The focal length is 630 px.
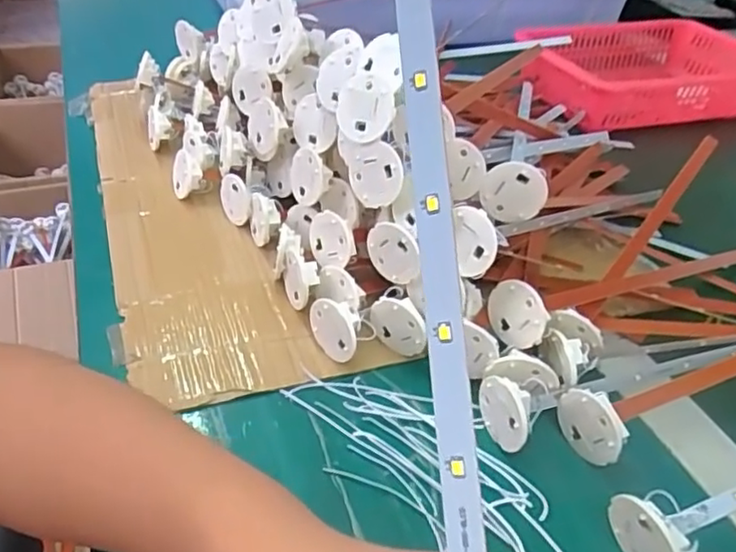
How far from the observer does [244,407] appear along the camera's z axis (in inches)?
13.90

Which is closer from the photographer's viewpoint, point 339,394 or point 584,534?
point 584,534

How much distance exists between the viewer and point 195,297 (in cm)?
41.3

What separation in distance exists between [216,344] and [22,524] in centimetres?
14.6

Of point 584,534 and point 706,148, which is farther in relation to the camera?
point 706,148

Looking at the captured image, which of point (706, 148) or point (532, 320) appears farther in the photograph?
point (706, 148)

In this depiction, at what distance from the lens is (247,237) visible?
46.5 cm

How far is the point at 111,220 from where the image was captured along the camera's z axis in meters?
0.475

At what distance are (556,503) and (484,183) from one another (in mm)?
185

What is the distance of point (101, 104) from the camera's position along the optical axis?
0.596 m

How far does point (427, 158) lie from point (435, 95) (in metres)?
0.017

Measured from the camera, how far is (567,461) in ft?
1.132

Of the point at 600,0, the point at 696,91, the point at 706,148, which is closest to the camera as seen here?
the point at 706,148

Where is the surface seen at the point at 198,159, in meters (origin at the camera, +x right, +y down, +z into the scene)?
(-0.138, -0.094, 0.500)

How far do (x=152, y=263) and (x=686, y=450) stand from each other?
348mm

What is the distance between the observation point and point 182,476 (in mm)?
231

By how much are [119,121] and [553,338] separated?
0.435 metres

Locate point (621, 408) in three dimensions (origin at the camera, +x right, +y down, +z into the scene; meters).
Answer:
(0.132, 0.070, 0.352)

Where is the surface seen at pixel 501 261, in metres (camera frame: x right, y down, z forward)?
(0.085, -0.009, 0.425)

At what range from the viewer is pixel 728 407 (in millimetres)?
430

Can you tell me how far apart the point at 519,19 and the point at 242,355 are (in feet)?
2.128

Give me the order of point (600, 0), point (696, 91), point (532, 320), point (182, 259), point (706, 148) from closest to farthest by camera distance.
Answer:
1. point (532, 320)
2. point (182, 259)
3. point (706, 148)
4. point (696, 91)
5. point (600, 0)

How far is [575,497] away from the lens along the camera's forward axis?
0.331 metres
